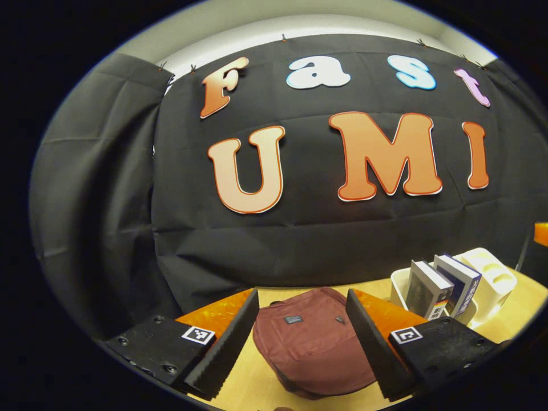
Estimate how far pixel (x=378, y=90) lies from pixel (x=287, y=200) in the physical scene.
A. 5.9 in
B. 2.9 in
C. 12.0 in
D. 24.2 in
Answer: D
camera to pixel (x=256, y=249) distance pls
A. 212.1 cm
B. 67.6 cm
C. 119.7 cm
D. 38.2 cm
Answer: B
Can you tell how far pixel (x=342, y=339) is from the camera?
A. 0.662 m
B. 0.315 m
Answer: B
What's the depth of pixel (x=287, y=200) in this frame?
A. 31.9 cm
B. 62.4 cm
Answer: B
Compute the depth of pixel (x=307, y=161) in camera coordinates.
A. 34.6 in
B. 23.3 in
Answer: B
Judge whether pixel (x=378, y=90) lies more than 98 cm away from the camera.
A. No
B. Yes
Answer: A
